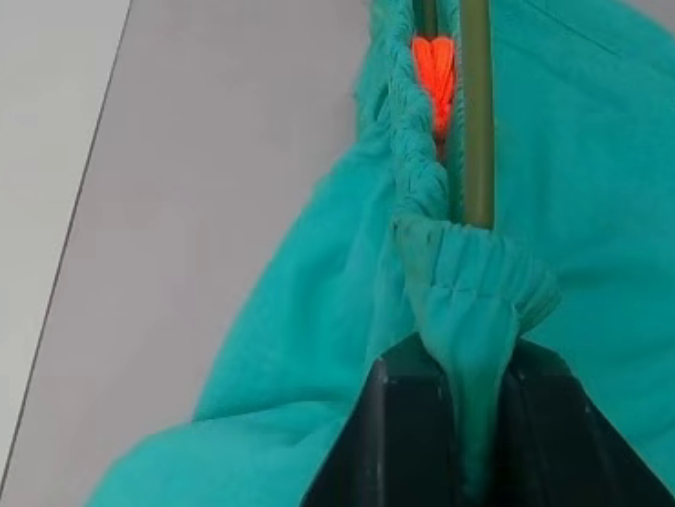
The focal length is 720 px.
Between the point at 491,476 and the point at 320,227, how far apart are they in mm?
213

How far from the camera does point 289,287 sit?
271 mm

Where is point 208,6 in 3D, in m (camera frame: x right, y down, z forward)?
(-0.068, -0.132, 0.403)

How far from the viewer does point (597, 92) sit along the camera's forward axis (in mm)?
309

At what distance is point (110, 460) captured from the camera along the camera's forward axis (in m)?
0.28

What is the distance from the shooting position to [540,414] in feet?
0.22

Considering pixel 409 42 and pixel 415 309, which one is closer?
pixel 415 309

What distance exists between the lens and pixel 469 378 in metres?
0.07

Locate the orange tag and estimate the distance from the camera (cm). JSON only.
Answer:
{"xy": [429, 72], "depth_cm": 13.1}

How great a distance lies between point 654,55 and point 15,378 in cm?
30.7

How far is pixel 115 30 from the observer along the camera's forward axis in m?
0.41

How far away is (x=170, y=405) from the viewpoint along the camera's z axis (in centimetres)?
28.9

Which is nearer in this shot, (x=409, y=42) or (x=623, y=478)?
(x=623, y=478)

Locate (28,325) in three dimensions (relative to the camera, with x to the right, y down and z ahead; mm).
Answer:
(-136, 33, 325)

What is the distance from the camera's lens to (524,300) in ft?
0.26

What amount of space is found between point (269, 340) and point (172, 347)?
0.187 ft
